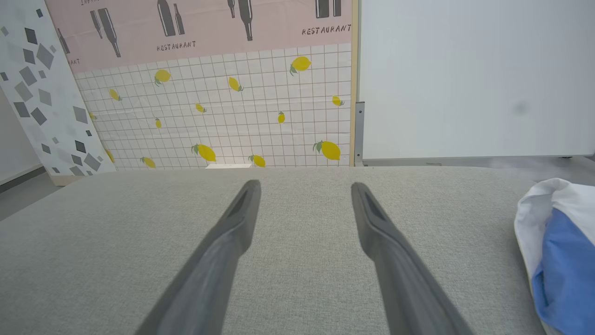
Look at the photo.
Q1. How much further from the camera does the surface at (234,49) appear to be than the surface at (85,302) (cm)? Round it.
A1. 62

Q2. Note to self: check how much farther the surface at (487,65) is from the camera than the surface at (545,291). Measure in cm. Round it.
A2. 68

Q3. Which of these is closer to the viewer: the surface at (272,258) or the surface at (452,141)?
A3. surface at (272,258)

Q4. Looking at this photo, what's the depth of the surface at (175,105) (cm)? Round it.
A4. 100

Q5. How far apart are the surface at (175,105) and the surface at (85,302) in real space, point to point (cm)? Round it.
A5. 91

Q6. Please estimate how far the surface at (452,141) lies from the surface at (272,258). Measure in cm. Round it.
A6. 106

